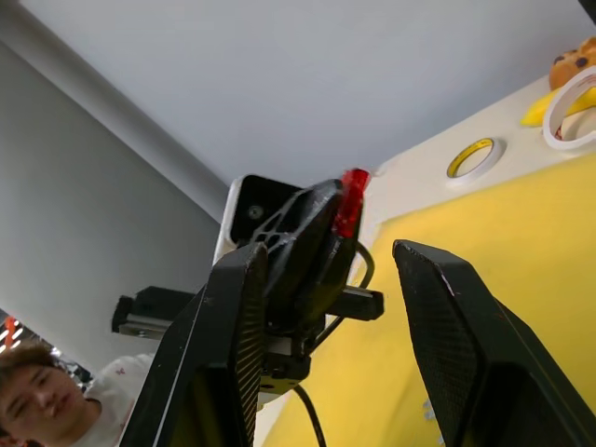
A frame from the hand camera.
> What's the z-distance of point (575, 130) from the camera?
41.3 centimetres
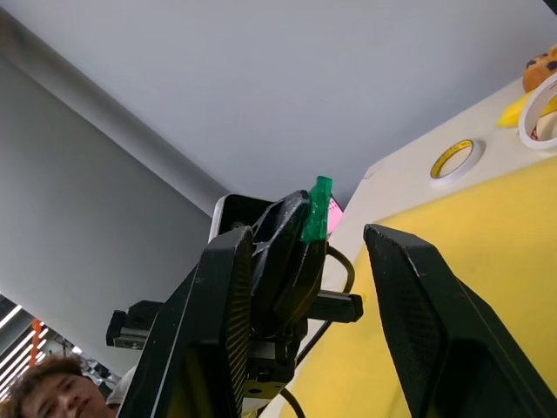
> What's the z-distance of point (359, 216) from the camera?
71.0 centimetres
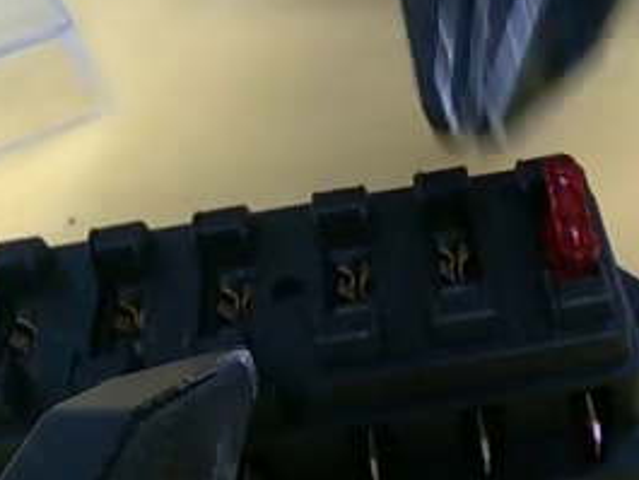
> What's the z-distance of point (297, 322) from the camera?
12.7 centimetres
